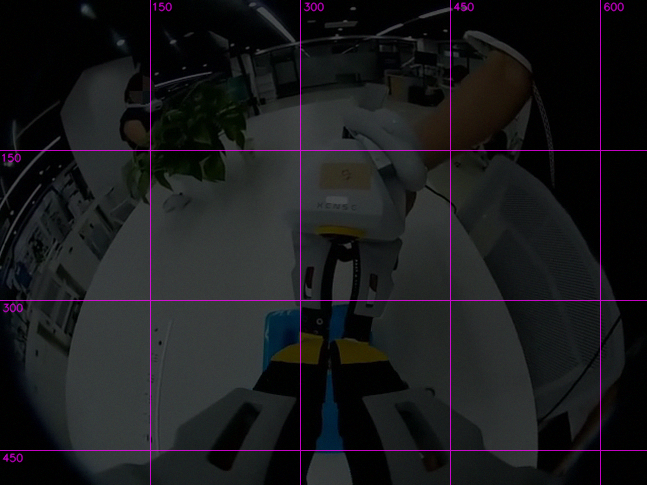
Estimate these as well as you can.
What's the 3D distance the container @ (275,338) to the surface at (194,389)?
Approx. 17.0 centimetres
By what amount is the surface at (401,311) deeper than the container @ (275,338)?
Approx. 3.8 centimetres
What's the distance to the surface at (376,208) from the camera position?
Approx. 9.6 centimetres
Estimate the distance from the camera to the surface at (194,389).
Approx. 21.6 centimetres
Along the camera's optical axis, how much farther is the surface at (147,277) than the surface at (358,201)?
Approx. 28.8 centimetres
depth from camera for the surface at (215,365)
Approx. 24.6 centimetres
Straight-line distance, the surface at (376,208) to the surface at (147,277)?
Approx. 56.1 centimetres
